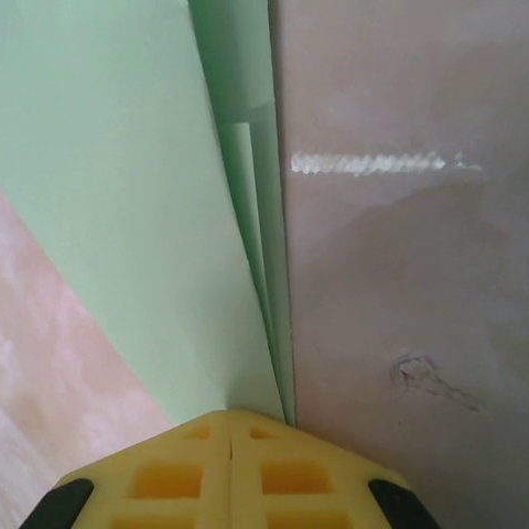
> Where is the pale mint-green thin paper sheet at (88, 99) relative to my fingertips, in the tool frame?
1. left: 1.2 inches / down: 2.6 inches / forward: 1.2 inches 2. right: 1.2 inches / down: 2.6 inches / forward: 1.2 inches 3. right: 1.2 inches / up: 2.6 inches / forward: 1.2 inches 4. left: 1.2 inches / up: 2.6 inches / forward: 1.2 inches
4. left: 1.2 inches / up: 2.6 inches / forward: 1.2 inches
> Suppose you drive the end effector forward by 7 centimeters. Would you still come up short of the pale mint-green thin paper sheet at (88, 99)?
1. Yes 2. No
2. No
